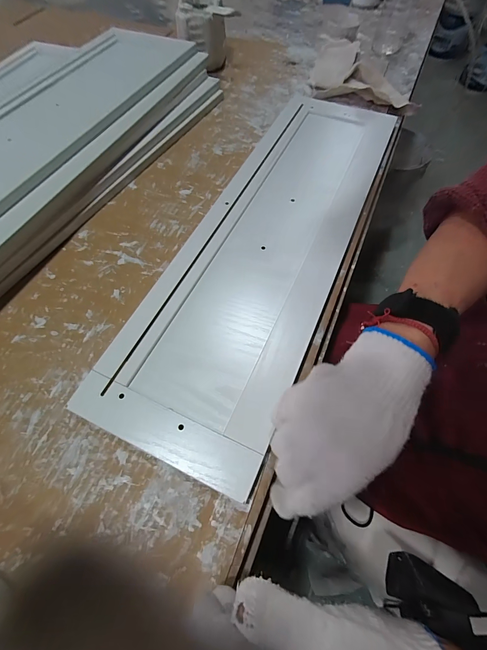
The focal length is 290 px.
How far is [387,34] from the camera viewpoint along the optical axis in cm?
59.4

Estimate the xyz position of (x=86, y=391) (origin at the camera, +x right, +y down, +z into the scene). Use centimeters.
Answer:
(-14.4, 6.1, 27.1)

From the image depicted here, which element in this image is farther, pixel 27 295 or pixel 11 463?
pixel 27 295

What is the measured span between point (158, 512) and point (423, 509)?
28.7cm

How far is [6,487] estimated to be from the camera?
24.6 centimetres

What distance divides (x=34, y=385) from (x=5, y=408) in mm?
29

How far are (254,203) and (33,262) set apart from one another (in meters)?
0.282

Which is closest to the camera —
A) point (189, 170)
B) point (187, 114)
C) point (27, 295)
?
point (27, 295)

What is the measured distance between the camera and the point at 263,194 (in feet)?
1.281

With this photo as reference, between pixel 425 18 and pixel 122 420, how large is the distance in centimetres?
107.0

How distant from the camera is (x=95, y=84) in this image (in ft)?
1.651

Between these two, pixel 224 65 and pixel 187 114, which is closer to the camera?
pixel 187 114

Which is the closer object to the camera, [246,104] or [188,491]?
[188,491]

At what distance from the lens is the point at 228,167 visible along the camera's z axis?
440 mm

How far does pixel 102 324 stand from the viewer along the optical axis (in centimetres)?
31.9

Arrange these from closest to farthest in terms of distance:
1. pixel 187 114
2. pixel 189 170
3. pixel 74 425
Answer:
pixel 74 425
pixel 189 170
pixel 187 114

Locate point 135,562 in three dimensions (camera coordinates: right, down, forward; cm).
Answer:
(-8.1, 17.8, 22.1)

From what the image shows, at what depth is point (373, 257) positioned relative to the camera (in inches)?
54.95

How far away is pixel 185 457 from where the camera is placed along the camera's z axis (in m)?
0.244

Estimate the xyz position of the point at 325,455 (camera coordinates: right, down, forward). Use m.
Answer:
(0.053, 0.085, 0.191)

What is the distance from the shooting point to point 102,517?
0.772 ft

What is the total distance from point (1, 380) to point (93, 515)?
0.162 meters

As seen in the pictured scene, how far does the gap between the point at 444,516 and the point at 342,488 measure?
215 millimetres
